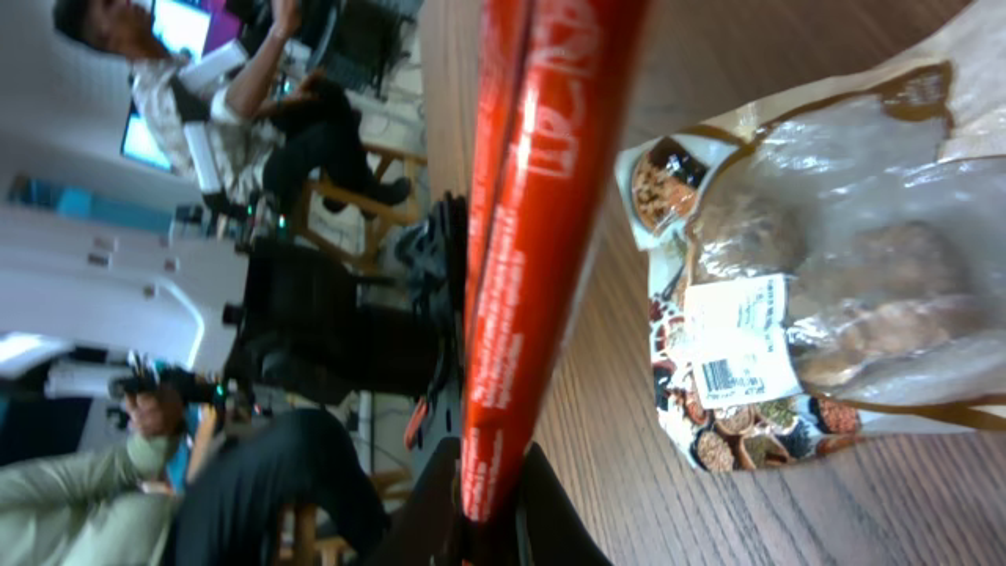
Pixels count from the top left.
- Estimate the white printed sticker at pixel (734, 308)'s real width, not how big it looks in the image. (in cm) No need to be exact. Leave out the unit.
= 4
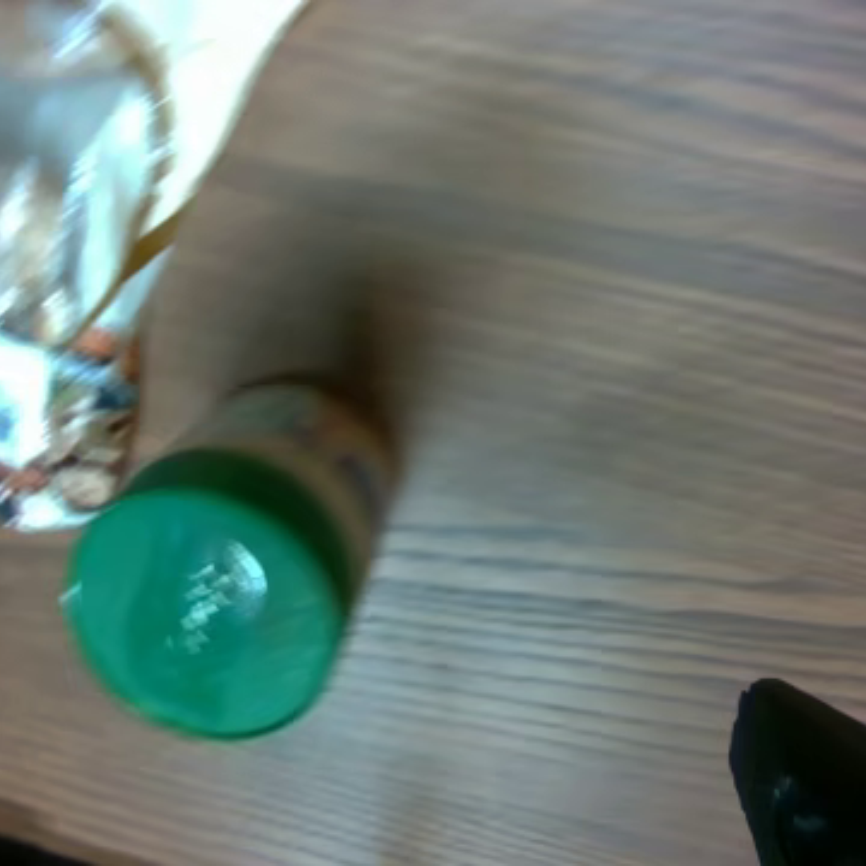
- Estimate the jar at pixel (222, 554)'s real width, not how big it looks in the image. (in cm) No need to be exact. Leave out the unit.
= 6
